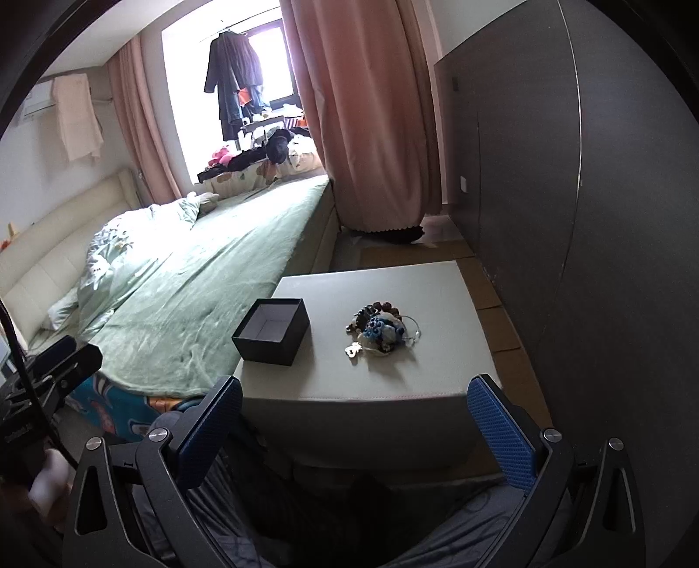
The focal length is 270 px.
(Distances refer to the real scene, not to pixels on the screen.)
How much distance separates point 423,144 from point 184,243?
4.966 feet

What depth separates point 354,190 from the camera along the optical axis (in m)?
1.60

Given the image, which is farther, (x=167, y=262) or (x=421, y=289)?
(x=167, y=262)

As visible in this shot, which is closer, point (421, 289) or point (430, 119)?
point (421, 289)

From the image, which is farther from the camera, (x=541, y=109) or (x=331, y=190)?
(x=331, y=190)

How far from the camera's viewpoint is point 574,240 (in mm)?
504

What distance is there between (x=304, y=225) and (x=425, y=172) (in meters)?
0.97

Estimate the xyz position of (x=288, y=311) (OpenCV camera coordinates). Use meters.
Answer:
(-0.125, 0.021, 0.510)

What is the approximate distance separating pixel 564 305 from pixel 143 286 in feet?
4.93

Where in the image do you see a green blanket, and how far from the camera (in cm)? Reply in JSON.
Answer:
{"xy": [209, 279], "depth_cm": 76.4}

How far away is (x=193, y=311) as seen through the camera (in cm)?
63.0

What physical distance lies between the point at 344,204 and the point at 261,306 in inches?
52.24

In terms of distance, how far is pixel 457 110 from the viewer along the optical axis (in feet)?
3.76

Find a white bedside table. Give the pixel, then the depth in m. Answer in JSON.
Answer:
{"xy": [393, 385], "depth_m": 0.374}

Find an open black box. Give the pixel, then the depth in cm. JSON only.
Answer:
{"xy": [271, 329], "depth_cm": 49.2}

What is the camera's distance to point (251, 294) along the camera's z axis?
644mm

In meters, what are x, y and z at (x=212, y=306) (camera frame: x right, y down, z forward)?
(-0.364, 0.014, 0.632)

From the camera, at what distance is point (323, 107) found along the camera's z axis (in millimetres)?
1325

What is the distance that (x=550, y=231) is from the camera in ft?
2.03

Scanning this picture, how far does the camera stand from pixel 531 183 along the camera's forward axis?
0.67 m

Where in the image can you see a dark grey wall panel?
[589,196]
